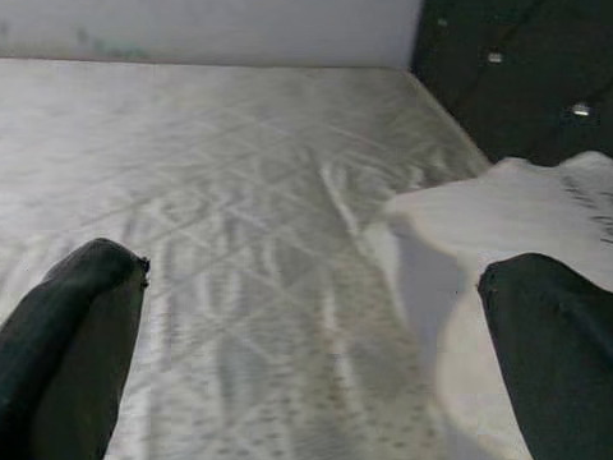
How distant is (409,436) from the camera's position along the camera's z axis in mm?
507

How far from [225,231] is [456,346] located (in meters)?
0.380

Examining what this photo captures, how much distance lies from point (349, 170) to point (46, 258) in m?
0.506

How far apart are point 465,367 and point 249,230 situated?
38.5 cm

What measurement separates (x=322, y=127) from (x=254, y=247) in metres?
0.408

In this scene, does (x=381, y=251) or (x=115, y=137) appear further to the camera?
(x=115, y=137)

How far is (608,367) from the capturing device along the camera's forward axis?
7.0cm

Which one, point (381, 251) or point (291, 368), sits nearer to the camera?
point (291, 368)

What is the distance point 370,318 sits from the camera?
24.83 inches

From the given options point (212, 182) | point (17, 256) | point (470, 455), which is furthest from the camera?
point (212, 182)

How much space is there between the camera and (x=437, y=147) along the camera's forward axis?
1.007 meters

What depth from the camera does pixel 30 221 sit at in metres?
0.712

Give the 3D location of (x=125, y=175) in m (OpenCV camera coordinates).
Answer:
(-0.292, -0.088, 0.833)

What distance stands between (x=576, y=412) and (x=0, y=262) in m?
0.705

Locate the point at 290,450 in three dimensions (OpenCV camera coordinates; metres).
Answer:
(-0.015, 0.204, 0.477)

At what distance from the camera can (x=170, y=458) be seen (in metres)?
0.456

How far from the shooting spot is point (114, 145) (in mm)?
912

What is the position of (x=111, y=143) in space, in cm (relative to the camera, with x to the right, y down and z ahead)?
(-34.6, -15.4, 91.6)

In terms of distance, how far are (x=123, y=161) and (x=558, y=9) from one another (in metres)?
0.709

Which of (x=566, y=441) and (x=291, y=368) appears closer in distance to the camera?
(x=566, y=441)

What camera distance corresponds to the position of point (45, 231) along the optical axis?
2.285 ft

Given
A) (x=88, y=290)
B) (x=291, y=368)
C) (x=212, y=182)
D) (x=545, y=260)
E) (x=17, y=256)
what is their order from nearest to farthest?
(x=88, y=290) < (x=545, y=260) < (x=291, y=368) < (x=17, y=256) < (x=212, y=182)

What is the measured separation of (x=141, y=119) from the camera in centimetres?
100.2
